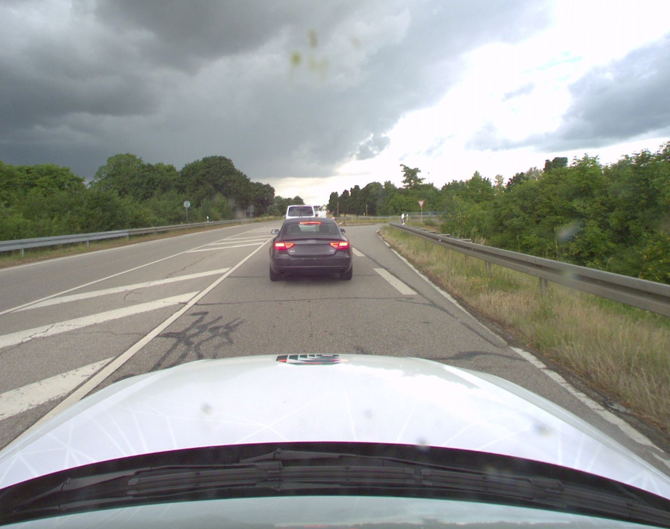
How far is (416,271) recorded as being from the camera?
32.2ft

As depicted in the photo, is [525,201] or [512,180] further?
[512,180]

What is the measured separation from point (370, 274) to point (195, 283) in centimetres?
399

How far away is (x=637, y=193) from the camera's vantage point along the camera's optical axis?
17801mm

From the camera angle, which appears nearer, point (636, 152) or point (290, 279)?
point (290, 279)

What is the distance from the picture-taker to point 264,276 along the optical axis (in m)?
9.17

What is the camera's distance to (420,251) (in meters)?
12.4

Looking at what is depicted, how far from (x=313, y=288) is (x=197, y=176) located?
65.7 metres

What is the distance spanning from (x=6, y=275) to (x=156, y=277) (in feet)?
14.1

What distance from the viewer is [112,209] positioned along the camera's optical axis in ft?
74.1

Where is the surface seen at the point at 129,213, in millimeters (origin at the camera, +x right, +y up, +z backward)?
(-12783, 3064, -22547)

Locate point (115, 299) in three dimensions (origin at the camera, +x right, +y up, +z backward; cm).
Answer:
(-394, -62, -669)

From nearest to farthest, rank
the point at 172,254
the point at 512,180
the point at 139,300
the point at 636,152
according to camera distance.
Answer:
the point at 139,300 < the point at 172,254 < the point at 636,152 < the point at 512,180

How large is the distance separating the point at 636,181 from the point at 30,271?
77.0 ft

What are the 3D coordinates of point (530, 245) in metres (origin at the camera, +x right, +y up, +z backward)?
(11.63, 1.29, -24.39)

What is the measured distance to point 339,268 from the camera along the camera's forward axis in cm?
780

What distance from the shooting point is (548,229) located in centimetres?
2254

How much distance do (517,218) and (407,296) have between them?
1998cm

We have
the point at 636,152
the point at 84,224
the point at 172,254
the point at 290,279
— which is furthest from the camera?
the point at 84,224

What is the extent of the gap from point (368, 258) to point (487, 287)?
5670 mm

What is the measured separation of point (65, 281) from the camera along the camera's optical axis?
8.44 m

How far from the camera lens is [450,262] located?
9524 millimetres

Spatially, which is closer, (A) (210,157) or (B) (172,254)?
(B) (172,254)
